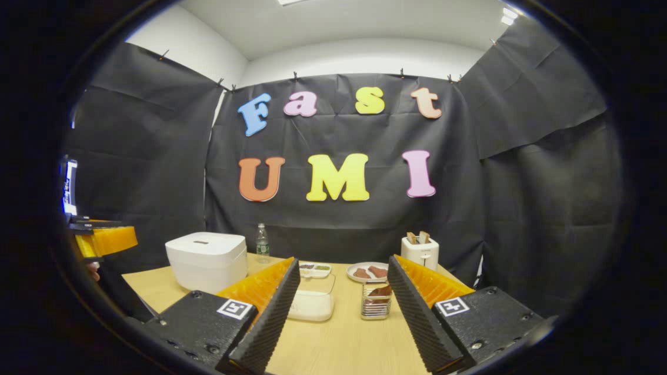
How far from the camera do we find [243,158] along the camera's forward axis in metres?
1.139

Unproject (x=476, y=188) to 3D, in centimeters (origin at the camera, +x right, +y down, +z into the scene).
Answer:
(86.5, 0.9, 92.5)

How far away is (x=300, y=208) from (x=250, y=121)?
77.6 centimetres

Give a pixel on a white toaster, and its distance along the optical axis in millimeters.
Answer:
[419,250], 597 millimeters

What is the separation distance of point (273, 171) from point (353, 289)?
85.0cm

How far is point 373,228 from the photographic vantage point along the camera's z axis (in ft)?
3.213

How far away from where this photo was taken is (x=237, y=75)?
70.56 inches

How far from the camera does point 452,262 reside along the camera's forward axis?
0.901 m

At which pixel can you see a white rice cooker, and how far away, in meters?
(207,259), 0.391 meters

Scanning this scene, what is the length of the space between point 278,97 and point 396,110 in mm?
817

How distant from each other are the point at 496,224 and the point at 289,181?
1246mm

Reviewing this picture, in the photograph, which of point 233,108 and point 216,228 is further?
point 233,108

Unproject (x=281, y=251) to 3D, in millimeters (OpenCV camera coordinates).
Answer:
(-301, 415, 1014)

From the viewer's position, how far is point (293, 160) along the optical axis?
1.103 meters

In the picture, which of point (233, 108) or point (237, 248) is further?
point (233, 108)

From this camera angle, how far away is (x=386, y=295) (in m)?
0.383

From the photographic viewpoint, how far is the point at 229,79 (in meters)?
1.678

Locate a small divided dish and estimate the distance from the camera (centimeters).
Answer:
(315, 268), 75.2 centimeters

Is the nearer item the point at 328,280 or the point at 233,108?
the point at 328,280

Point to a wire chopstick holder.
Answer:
(376, 301)

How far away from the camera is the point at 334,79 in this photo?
1.149 meters

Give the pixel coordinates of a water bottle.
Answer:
(263,241)
